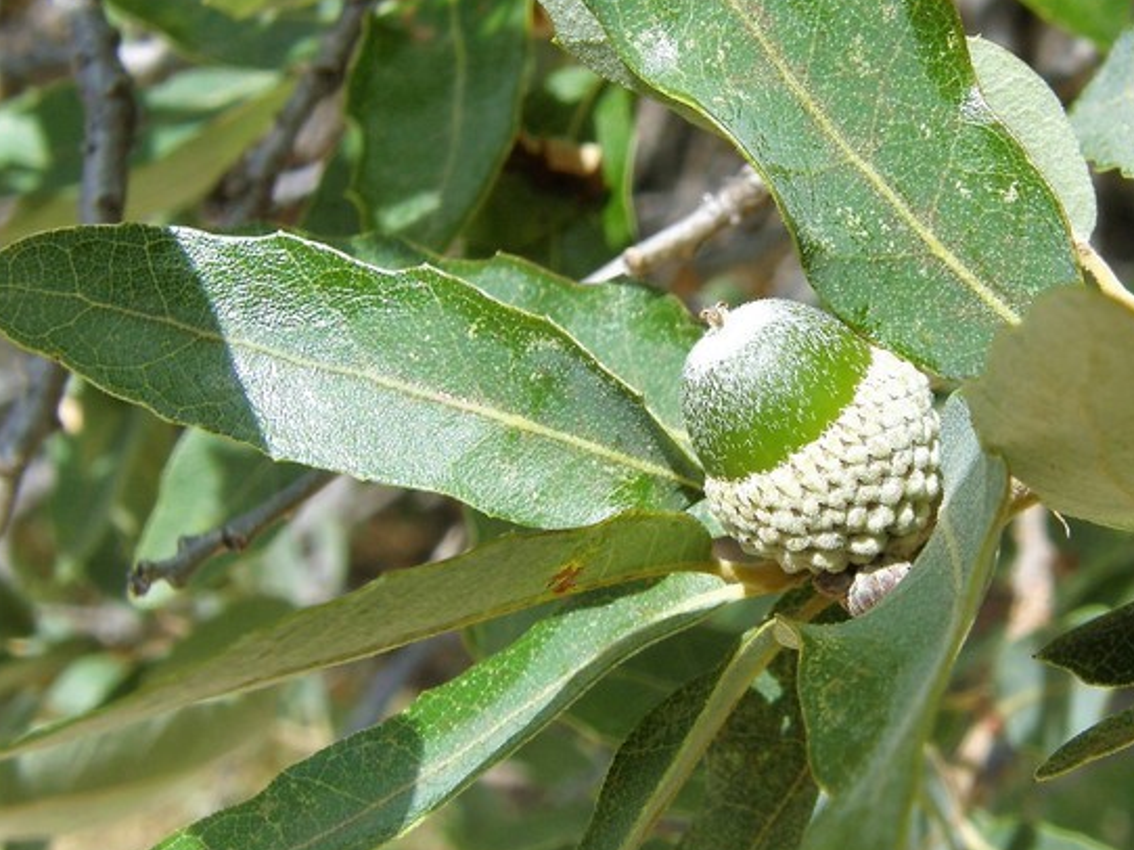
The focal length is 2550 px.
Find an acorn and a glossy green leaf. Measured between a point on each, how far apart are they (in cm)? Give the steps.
Acorn: pixel (810, 438), depth ~ 15.2 cm
Glossy green leaf: pixel (337, 369), depth ~ 15.4 cm
Offset across the image ~ 2.9 cm
Depth offset = 15.4 - 15.2 = 0.2 cm
Distance = sqrt(offset across the image**2 + depth offset**2) = sqrt(2.9**2 + 0.2**2) = 2.9 cm
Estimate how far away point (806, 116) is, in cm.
14.8
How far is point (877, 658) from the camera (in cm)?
13.4
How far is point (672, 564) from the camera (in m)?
0.157
